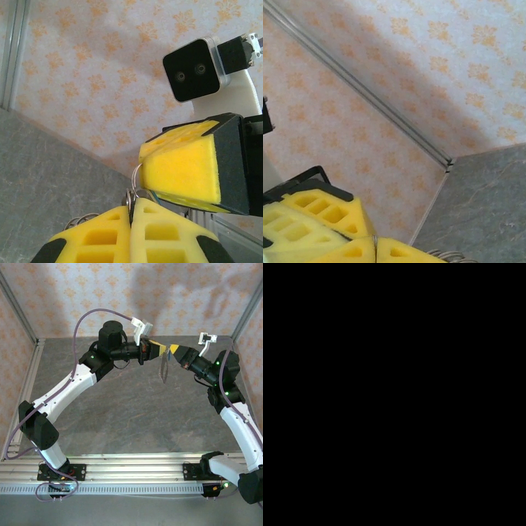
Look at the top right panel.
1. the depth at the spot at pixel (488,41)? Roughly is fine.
23 inches.
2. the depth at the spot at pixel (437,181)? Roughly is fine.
39 inches.
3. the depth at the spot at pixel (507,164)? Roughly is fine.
29 inches.
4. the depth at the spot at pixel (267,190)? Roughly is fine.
7 inches.
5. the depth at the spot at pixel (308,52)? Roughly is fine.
34 inches.
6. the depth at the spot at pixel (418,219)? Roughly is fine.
37 inches.
